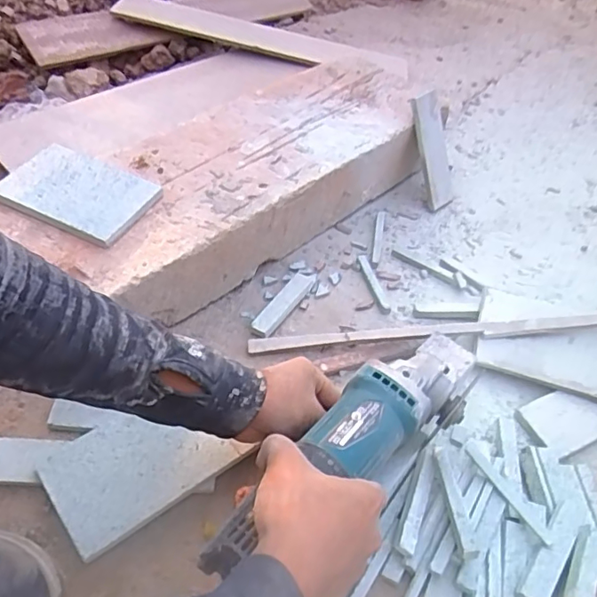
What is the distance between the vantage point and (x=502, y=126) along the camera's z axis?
997mm

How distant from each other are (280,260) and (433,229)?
229mm

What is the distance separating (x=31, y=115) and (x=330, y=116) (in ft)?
1.53

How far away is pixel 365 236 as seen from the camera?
29.27 inches

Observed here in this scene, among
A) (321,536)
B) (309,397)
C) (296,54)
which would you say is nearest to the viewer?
(321,536)

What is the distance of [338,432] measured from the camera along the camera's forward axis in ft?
1.30

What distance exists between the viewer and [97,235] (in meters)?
0.54

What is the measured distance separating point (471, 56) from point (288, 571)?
45.99 inches

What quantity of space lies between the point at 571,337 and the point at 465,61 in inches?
29.49

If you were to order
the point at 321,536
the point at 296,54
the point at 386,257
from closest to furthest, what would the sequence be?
the point at 321,536 → the point at 386,257 → the point at 296,54

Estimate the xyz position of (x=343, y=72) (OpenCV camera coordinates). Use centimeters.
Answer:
(6.7, -34.1, 83.8)

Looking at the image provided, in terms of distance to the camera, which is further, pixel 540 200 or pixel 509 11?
pixel 509 11

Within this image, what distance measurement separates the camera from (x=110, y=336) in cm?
35.4

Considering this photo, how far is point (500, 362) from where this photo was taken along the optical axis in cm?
59.6

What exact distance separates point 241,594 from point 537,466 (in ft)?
1.20

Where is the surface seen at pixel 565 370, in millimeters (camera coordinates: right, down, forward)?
(285, 77, 596)

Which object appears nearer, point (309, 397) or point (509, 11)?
point (309, 397)

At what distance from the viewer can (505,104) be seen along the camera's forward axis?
1.05 m

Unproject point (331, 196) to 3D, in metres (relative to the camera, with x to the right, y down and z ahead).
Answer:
(0.042, -0.129, 0.700)

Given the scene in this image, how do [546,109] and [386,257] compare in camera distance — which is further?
[546,109]

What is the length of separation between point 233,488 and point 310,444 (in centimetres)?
14.3

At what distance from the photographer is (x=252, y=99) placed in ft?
2.53

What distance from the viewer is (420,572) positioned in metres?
0.44
